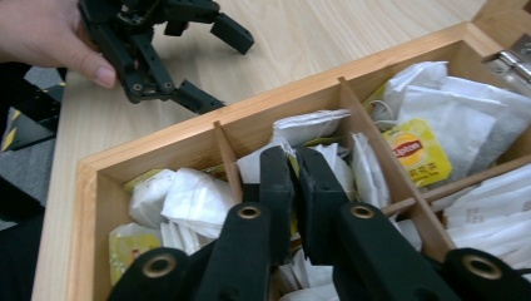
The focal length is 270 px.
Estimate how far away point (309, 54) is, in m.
0.26
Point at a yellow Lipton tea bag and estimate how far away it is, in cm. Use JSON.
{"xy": [410, 138], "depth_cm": 13.2}
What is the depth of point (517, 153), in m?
0.13
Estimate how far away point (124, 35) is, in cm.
20.3
